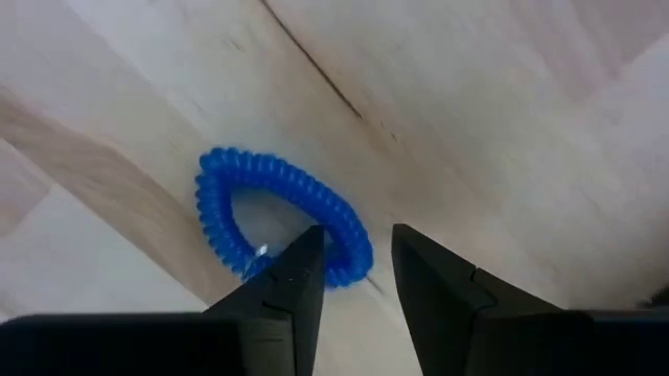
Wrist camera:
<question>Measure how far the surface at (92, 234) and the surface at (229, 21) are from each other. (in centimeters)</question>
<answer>Around 8.4 centimeters, point to point.</answer>
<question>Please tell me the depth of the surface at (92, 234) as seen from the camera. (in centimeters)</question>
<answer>Looks like 11.4 centimeters.</answer>
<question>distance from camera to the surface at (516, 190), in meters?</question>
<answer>It's about 0.115 meters away.</answer>
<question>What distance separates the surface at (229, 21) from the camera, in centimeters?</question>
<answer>Approximately 9.6 centimeters.</answer>
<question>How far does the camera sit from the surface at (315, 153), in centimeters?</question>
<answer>Approximately 10.8 centimeters.</answer>
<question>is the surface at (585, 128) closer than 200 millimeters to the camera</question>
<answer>yes</answer>
